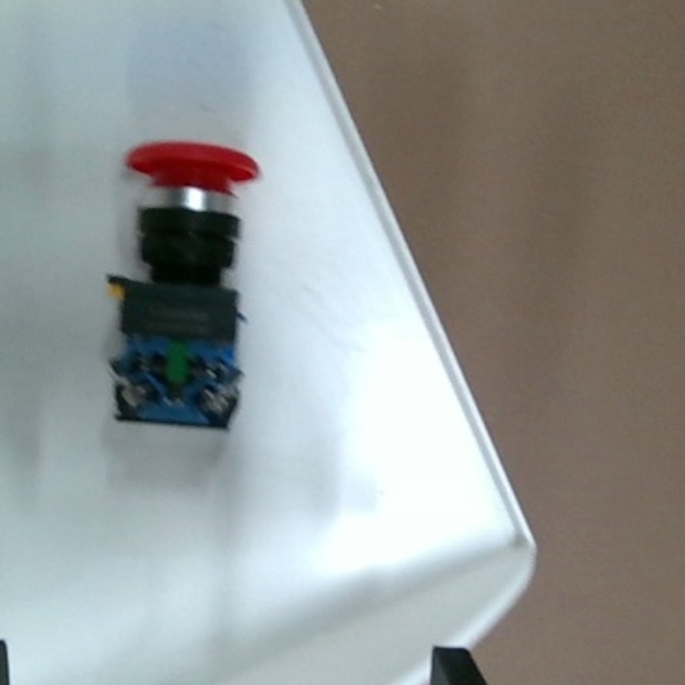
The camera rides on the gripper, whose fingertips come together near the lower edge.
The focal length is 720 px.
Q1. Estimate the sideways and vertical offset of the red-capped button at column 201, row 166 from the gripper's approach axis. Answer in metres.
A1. 0.009 left, 0.122 up

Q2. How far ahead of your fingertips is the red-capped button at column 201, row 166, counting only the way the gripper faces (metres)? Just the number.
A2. 0.056

